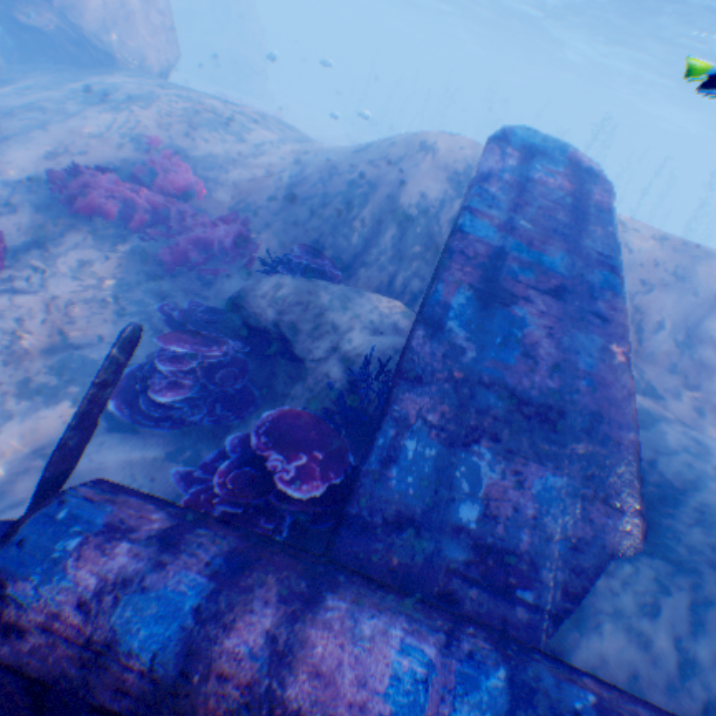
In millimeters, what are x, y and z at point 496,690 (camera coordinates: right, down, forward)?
(773, 1773, 3044)

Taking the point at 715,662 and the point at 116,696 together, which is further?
the point at 715,662

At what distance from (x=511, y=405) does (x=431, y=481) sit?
3.56ft

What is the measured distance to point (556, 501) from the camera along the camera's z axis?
4726mm

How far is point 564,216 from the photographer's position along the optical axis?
6.16 m

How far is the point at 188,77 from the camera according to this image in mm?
36699

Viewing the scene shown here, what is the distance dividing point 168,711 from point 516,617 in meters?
2.58

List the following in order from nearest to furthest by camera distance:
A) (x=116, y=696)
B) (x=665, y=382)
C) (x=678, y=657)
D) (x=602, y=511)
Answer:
(x=116, y=696), (x=678, y=657), (x=602, y=511), (x=665, y=382)

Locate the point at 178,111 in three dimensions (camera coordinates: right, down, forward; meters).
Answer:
(-3.88, -5.44, 11.55)

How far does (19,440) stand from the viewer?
5.71 metres

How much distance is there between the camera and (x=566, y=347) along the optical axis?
5384 mm

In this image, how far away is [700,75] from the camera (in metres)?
1.86

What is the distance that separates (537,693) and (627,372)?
11.1ft

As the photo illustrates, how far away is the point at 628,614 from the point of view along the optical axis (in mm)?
4220

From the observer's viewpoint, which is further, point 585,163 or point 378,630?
point 585,163

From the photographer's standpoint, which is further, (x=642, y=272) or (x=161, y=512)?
(x=642, y=272)

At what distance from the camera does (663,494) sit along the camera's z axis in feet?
16.7

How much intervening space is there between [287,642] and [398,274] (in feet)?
20.8

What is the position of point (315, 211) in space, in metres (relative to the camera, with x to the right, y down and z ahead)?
(-0.73, -2.71, 9.51)

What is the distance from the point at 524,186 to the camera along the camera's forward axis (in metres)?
6.29

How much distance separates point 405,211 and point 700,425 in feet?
18.2

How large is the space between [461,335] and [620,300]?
6.71 feet

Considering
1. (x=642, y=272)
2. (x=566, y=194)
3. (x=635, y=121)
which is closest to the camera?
(x=566, y=194)
